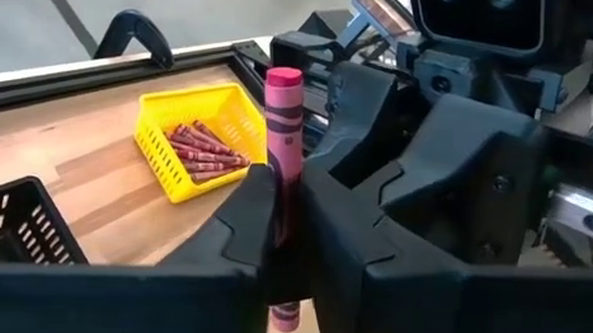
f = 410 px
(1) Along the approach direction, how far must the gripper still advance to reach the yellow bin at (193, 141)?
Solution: Approx. 34.3 centimeters.
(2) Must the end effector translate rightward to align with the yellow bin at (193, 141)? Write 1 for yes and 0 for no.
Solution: 0
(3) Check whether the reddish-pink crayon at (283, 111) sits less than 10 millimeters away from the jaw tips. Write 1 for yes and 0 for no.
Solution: 0
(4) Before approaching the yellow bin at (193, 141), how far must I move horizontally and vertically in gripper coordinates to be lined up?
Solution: 8.0 centimeters left, then 13.8 centimeters down.
